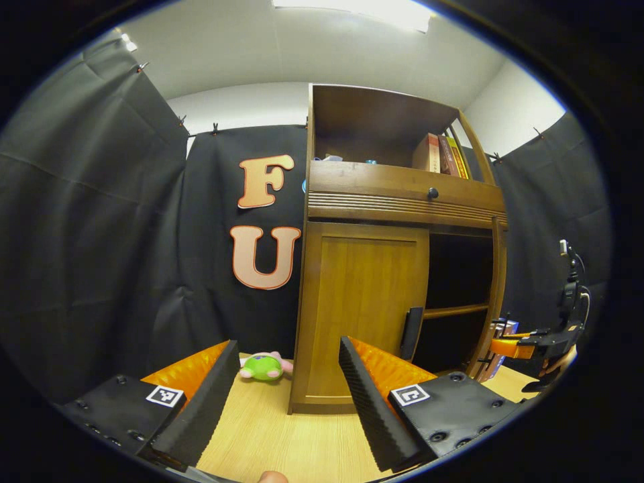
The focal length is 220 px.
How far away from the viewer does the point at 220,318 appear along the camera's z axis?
0.942 metres

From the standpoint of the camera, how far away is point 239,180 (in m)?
1.044

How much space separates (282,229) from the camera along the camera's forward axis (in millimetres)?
997

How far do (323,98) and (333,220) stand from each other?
0.633 m

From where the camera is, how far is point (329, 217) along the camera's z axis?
18.17 inches

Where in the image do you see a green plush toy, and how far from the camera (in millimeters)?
[261,367], 598 millimeters

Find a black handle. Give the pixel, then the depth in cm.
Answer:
(412,324), 42.2 cm

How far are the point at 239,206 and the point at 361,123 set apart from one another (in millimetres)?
763

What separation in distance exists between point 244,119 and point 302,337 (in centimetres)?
156.5

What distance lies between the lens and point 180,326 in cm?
75.6

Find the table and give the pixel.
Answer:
(288, 443)

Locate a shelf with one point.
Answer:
[456, 310]

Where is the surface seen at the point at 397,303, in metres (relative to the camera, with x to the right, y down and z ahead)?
(0.178, 0.159, 0.455)

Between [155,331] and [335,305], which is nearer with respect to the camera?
[335,305]

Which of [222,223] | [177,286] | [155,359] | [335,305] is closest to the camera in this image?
[335,305]

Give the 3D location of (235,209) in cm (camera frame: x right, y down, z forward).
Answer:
(-43.4, -18.7, 101.5)

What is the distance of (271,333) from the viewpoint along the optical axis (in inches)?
37.60

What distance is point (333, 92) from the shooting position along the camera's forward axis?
64.9 cm

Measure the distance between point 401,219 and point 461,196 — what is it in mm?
223

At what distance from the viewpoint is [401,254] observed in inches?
18.50

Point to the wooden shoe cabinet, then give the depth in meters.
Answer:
(396, 201), 0.475 meters

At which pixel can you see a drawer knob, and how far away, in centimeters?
[433,193], 46.0 centimeters

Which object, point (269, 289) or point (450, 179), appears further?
point (269, 289)
